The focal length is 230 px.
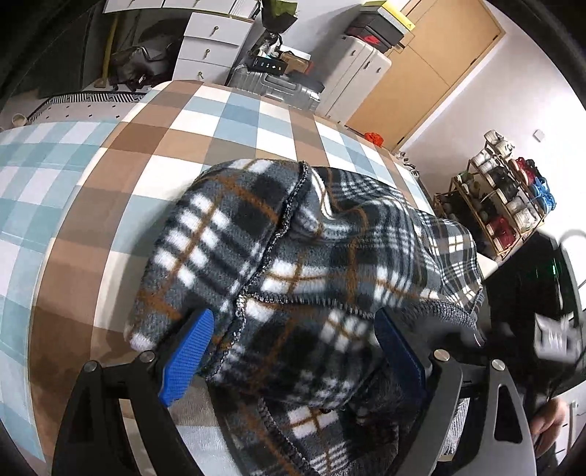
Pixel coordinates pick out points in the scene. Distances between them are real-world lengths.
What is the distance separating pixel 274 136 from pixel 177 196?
18.8 centimetres

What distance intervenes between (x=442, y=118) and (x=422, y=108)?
214 millimetres

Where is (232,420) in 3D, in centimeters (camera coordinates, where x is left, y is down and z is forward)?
(3.7, 10.4, 10.6)

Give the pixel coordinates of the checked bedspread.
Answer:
[234,121]

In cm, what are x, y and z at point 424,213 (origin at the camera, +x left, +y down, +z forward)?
(-19.6, -5.6, 29.3)

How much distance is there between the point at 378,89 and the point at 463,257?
1.709 metres

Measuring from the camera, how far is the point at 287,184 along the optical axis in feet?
0.441

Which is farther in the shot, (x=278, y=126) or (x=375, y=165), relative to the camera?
(x=375, y=165)

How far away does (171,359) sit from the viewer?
2.56 inches

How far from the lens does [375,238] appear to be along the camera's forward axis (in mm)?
149

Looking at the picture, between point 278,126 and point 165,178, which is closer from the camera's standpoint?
point 165,178

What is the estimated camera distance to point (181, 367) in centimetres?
6.9

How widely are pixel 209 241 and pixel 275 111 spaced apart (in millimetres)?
347

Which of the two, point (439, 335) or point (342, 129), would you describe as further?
point (342, 129)

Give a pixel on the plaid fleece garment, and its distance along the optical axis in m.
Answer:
(311,264), 0.135 m

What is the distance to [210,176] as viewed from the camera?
123 mm

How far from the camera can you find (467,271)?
28.3cm

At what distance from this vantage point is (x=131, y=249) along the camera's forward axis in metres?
0.133

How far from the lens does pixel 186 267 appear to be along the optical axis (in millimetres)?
101

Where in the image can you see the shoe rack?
[502,205]
